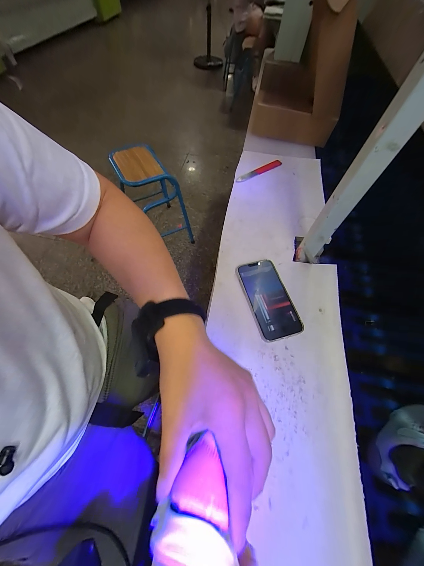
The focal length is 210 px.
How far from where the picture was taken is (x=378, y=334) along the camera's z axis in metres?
0.46

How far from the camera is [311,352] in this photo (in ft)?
1.22

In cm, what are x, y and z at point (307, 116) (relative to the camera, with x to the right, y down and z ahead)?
(29.9, -52.3, 65.0)

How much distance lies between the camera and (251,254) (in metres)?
0.46

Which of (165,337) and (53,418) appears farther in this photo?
(53,418)

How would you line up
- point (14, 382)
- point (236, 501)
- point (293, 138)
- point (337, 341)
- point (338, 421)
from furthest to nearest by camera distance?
point (293, 138) → point (337, 341) → point (338, 421) → point (14, 382) → point (236, 501)

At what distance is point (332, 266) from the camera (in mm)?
434

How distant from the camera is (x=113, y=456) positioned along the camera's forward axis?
1.428 ft

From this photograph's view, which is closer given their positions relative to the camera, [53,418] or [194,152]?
[53,418]

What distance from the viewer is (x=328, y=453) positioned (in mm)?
300

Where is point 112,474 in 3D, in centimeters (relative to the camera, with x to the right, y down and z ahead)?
(-19.7, 37.8, 40.8)

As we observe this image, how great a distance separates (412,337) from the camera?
450 millimetres

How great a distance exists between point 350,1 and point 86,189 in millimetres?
733

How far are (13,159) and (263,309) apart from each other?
1.234ft

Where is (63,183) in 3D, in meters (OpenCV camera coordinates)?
(-0.157, -0.105, 0.219)

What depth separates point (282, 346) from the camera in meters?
0.37

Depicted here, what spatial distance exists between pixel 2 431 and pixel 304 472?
0.37 m

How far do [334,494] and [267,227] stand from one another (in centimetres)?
47.7

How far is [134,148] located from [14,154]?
1.07m

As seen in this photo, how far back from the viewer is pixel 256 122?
712mm

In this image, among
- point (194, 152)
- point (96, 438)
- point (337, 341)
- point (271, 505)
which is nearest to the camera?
point (271, 505)

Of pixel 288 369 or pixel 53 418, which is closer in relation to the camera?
pixel 53 418

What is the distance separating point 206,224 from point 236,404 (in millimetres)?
1398
